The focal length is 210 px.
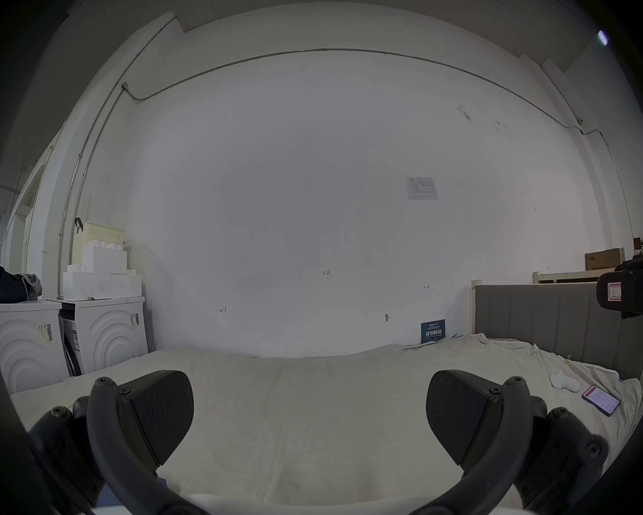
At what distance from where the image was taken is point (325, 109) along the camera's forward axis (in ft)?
4.40

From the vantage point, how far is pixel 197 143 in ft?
4.33

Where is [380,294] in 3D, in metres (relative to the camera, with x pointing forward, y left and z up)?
(1.185, -0.342, -0.212)

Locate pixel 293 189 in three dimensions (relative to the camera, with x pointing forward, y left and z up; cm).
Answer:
(126.2, 16.9, 42.3)

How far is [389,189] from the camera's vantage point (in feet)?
4.15

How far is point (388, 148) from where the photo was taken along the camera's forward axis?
4.269 ft

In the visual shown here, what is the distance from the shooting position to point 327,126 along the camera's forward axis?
4.328 ft

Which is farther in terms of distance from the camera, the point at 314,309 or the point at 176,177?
the point at 176,177

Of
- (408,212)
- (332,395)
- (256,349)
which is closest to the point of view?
(332,395)

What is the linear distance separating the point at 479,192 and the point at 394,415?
1567 mm

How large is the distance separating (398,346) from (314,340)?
49.4 cm

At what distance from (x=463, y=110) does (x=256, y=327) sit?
2.48 meters

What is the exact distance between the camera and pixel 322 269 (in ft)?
3.95

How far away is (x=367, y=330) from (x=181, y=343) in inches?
48.14

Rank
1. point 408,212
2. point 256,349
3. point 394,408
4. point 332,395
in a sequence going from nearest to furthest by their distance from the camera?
point 394,408, point 332,395, point 256,349, point 408,212

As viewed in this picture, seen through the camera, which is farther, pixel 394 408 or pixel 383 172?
pixel 383 172

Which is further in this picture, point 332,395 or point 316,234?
point 316,234

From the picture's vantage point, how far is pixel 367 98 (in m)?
1.36

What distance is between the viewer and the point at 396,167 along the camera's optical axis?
4.214ft

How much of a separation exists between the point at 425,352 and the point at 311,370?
585mm

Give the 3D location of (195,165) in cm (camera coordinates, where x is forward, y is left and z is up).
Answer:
(129.3, 92.4, 70.0)

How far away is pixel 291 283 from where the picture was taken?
119.2cm

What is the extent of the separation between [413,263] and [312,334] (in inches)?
28.93
